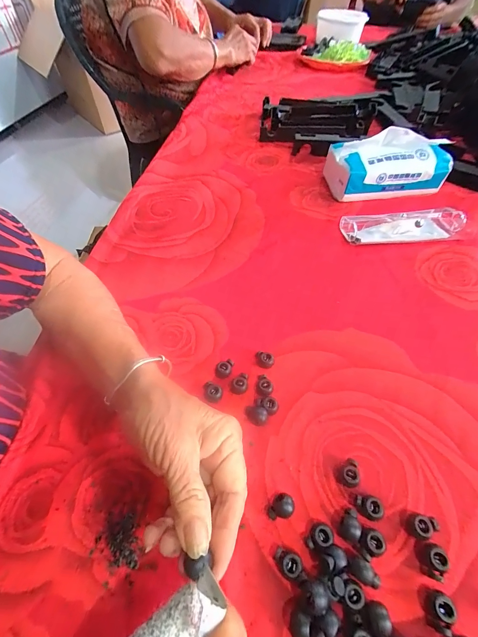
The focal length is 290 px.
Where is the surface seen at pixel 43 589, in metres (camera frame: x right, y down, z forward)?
(-0.123, 0.171, 0.182)

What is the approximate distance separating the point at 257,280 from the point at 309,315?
8.1 cm

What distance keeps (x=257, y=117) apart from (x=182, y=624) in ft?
2.525

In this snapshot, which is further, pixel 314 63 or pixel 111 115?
pixel 111 115

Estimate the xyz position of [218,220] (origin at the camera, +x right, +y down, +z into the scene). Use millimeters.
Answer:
(-30, -144, 423)

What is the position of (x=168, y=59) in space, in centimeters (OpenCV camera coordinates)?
(-14.3, -53.0, 59.0)

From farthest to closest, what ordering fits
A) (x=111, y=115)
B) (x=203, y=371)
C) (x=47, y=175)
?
(x=47, y=175)
(x=111, y=115)
(x=203, y=371)

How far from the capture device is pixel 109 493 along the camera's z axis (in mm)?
220

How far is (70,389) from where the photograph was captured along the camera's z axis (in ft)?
0.871

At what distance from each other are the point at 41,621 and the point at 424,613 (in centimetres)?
23.3

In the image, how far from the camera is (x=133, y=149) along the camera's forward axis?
34.92 inches

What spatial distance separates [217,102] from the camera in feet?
2.285

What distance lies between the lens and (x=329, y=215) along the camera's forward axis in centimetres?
42.1

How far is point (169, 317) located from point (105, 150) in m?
2.026

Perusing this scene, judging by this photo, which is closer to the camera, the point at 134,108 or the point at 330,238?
the point at 330,238

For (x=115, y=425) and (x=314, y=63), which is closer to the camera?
(x=115, y=425)

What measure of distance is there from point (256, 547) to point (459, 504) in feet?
0.494

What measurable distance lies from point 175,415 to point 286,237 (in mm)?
293

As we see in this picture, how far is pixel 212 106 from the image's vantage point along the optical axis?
687 mm

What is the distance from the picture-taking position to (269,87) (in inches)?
29.09

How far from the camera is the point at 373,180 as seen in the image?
408 mm

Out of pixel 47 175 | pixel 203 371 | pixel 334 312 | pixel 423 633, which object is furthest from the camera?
pixel 47 175

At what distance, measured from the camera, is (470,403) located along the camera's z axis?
25.5 centimetres
